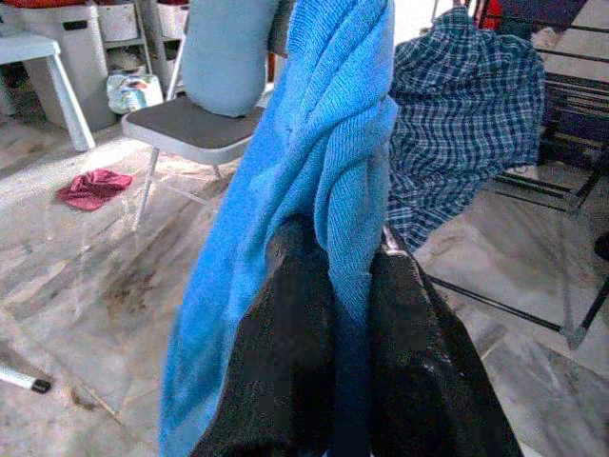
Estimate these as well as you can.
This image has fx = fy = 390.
the depth at point (182,69)? Answer: approximately 43.4 inches
Is it more than 97 inches from the camera to point (22,295)? Answer: no
Is point (188,74) more in the foreground than point (17,365)? Answer: no
Point (555,350) and point (111,208): how much farther off is the second one? Answer: approximately 13.9 inches
what is distance of point (71,411) to the camera Answer: approximately 32.2 inches
How far off is point (17,365) from point (555,350)? Answer: approximately 52.1 inches
